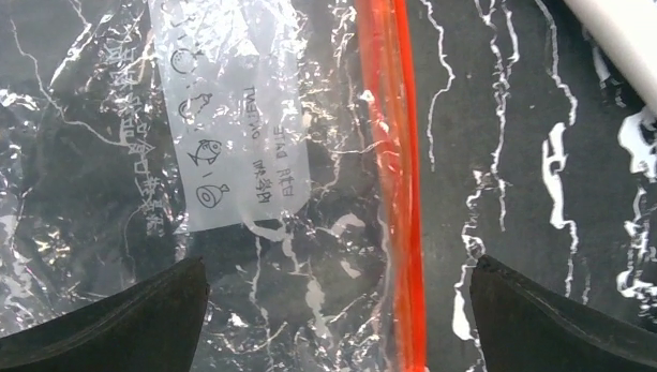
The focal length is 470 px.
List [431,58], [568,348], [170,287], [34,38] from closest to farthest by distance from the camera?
[568,348] → [170,287] → [34,38] → [431,58]

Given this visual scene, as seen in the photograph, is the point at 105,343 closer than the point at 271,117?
Yes

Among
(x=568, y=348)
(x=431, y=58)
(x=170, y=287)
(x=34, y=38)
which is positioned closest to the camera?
(x=568, y=348)

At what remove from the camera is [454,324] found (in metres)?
0.22

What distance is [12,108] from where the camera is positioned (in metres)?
0.17

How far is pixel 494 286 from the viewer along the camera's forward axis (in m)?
0.12

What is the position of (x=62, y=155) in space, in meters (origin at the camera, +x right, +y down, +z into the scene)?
(-0.099, -0.011, 0.176)

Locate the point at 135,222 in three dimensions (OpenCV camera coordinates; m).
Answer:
(-0.076, 0.014, 0.185)

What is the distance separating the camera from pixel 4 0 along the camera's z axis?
165mm

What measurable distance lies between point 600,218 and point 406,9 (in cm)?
14.6

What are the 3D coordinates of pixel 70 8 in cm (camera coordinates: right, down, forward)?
(-9.2, -6.3, 17.0)

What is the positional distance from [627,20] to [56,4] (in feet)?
0.74

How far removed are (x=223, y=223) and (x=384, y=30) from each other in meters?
0.10

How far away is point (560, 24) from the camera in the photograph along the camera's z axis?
8.41 inches

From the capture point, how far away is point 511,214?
8.75 inches

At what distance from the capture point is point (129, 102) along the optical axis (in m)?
0.18

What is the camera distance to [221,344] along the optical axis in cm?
19.9

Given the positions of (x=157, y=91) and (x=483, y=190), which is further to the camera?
(x=483, y=190)

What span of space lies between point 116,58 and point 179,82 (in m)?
0.02

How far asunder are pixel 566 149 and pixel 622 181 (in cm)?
4.0

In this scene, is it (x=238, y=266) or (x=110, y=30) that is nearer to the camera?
(x=110, y=30)

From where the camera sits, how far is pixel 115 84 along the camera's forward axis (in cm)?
17.6

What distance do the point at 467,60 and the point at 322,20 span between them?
0.220ft
